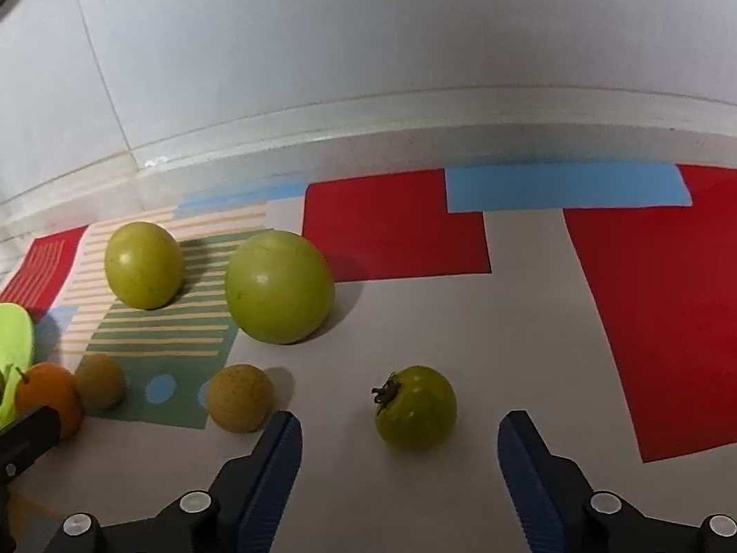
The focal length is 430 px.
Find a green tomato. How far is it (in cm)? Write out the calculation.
Pixel: (414, 416)
Edges: (411, 366), (419, 450)
Apparent span = sqrt((419 - 411)^2 + (450 - 366)^2) = 84 px
Real span: about 2.8 cm
Depth = focal length * real span / apparent span = 430 * 2.8 / 84 = 14.3 cm
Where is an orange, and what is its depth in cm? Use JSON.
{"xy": [44, 385], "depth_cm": 14.6}
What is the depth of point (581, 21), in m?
0.197
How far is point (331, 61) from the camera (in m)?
0.228
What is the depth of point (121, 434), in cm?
16.1
